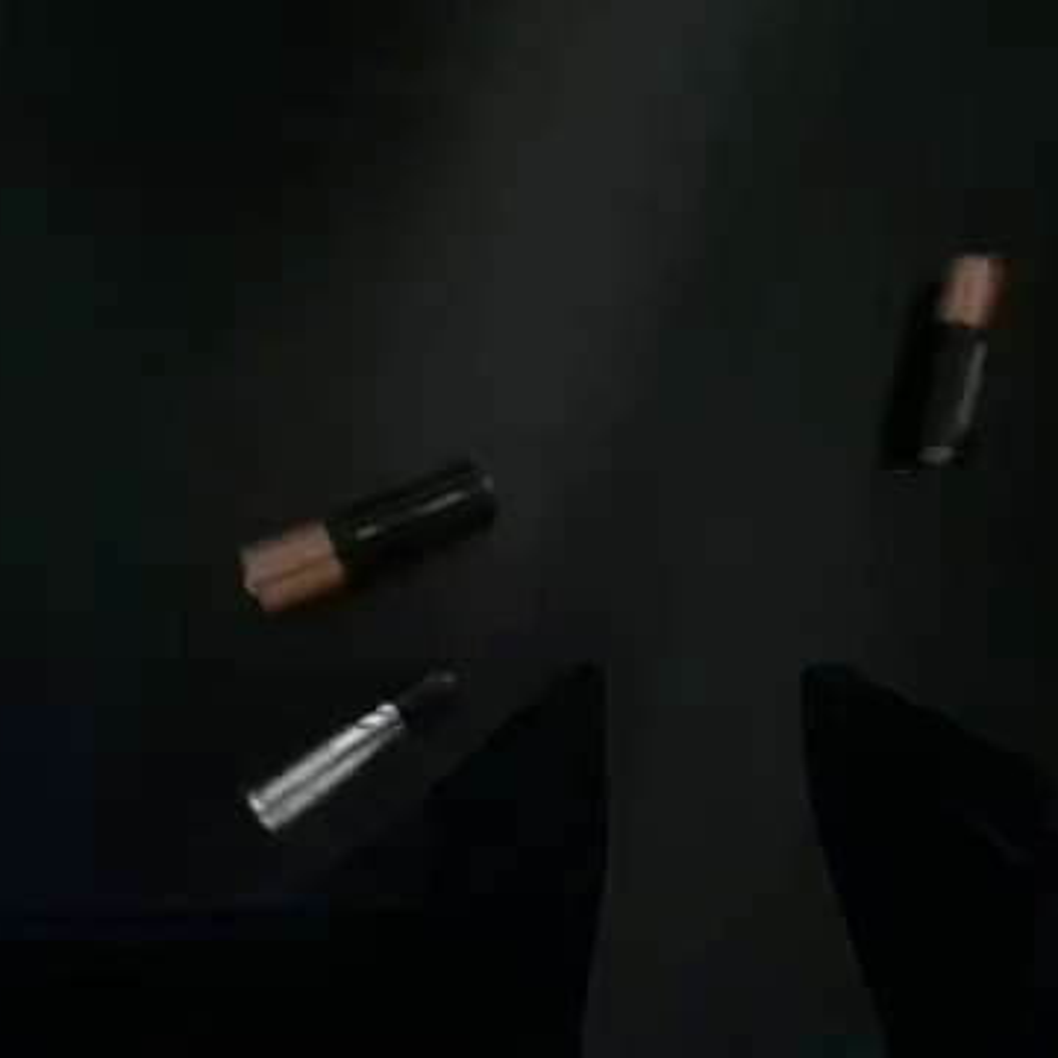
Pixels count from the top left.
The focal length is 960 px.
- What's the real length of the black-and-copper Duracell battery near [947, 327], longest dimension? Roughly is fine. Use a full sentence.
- Judging from the image, the black-and-copper Duracell battery near [947, 327] is about 2 inches long.
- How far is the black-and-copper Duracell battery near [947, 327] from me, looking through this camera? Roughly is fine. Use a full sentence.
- The image puts the black-and-copper Duracell battery near [947, 327] at a depth of 9 inches.
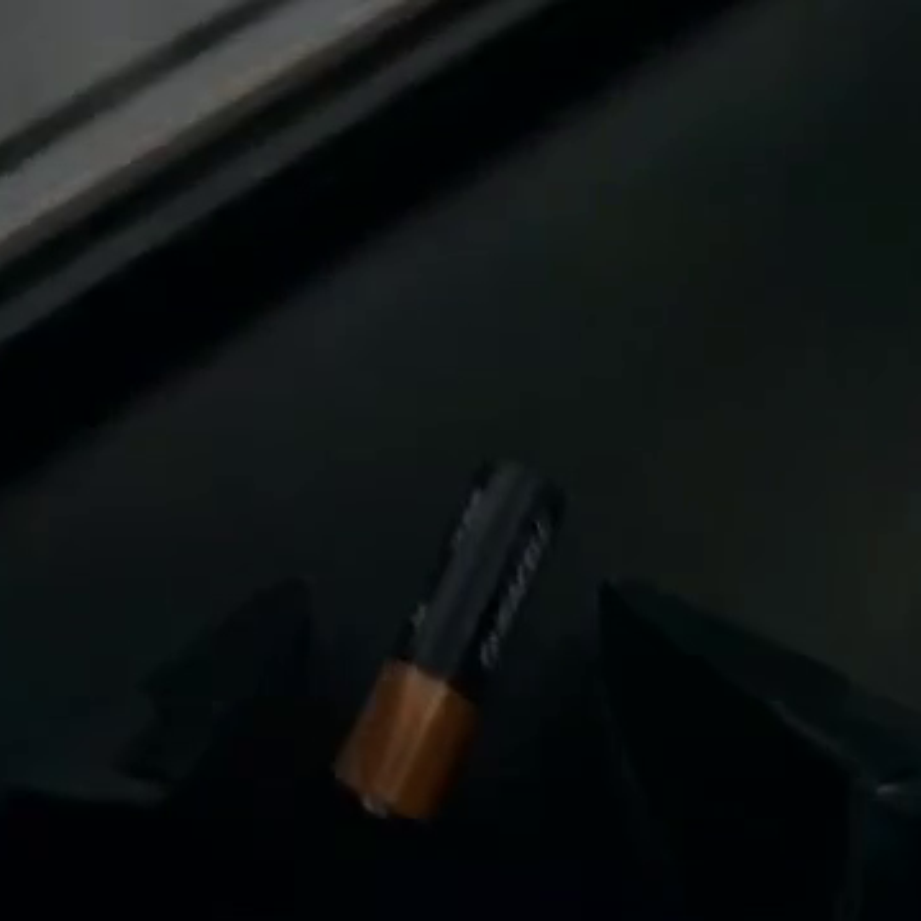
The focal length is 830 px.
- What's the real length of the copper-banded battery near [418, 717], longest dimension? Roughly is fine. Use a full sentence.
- Judging from the image, the copper-banded battery near [418, 717] is about 2 inches long.
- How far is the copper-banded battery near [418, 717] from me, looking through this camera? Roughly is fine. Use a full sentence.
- The image puts the copper-banded battery near [418, 717] at a depth of 4 inches.
